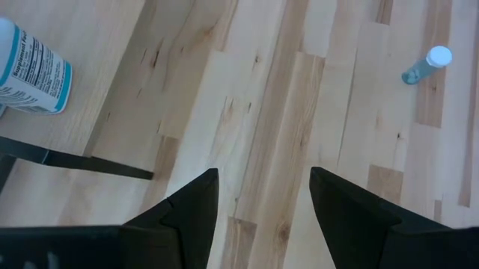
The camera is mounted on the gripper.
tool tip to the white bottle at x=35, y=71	18.2 cm.
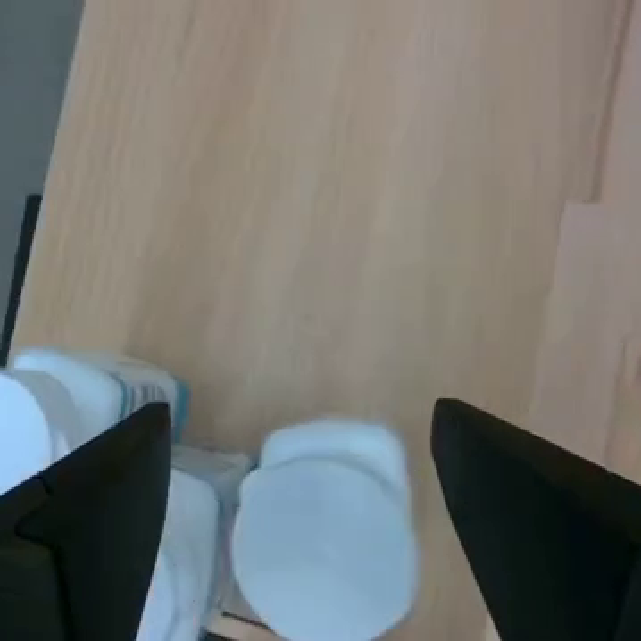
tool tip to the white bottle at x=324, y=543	3.0 cm.
